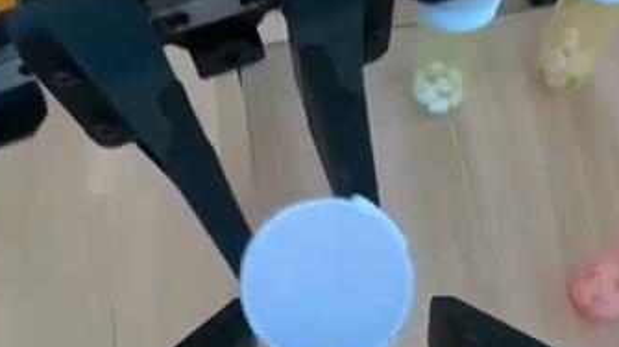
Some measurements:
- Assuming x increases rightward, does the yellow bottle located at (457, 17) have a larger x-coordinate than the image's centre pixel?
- Yes
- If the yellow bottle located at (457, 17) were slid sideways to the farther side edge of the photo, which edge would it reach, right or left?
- Left
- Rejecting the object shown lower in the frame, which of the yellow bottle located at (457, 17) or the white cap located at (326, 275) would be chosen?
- The yellow bottle
